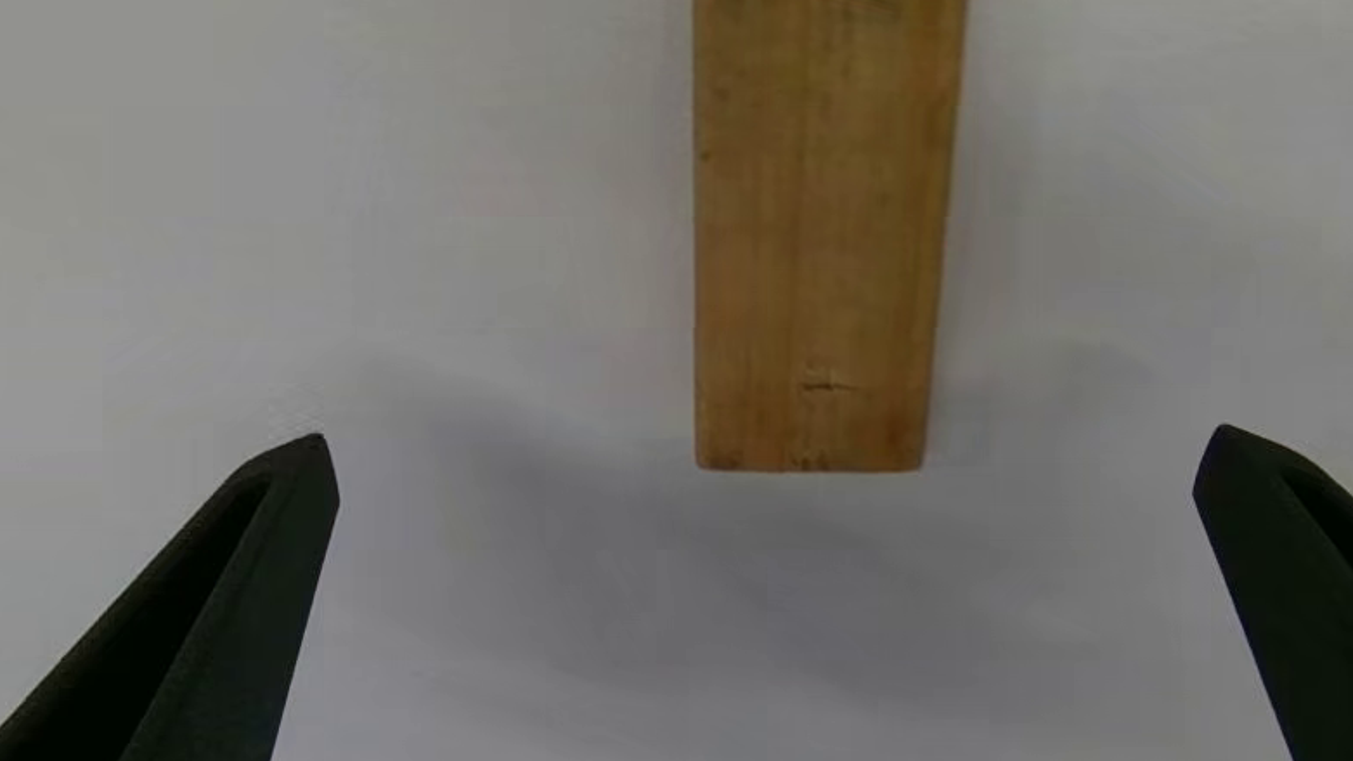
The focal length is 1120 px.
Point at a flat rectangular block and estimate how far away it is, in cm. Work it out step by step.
Position in the image: (827, 212)
Edge pixels: (693, 214), (948, 214)
Span in the image = 948 - 693 = 255 px
Real span ≈ 2.8 cm
Distance from the camera = focal length * real span / span in the image = 1120 * 2.8 / 255 = 12.3 cm
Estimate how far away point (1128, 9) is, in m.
0.159
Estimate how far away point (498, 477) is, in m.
0.196
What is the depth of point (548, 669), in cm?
21.3
